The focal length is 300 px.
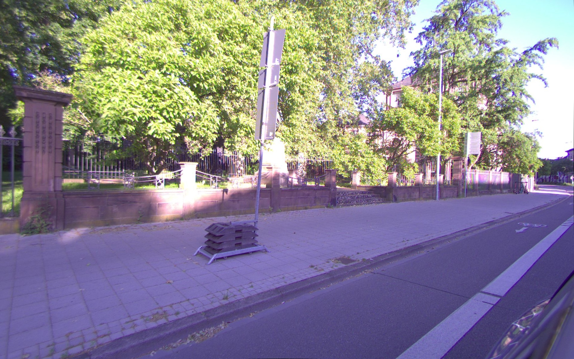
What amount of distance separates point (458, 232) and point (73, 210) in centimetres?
916

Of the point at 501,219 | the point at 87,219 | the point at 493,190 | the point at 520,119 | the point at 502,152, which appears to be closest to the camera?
the point at 87,219

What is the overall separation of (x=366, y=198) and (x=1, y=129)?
12.6 metres

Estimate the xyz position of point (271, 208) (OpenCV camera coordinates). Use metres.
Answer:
(-0.39, 1.04, 9.78)

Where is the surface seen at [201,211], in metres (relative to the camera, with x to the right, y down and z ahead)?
(-2.25, 0.95, 8.23)

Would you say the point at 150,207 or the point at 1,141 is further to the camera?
the point at 150,207

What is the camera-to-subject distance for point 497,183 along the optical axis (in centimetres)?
2713

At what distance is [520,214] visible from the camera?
12468mm

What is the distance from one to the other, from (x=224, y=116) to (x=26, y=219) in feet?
23.7

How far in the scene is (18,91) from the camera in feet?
18.1

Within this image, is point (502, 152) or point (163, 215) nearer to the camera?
point (163, 215)

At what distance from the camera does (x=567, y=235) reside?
787 cm

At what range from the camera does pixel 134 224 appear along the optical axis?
680cm

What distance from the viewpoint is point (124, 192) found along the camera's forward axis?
6.91m

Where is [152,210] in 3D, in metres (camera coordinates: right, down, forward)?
(-3.25, 0.83, 7.40)

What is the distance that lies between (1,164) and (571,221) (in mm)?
16614

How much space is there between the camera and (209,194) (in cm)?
836

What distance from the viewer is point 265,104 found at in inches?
208

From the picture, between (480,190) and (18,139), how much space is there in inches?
1070

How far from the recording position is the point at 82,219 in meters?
6.42

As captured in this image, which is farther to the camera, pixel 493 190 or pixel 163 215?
pixel 493 190

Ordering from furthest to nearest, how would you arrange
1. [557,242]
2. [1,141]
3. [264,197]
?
1. [264,197]
2. [557,242]
3. [1,141]

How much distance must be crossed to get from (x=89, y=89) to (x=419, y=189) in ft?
52.5
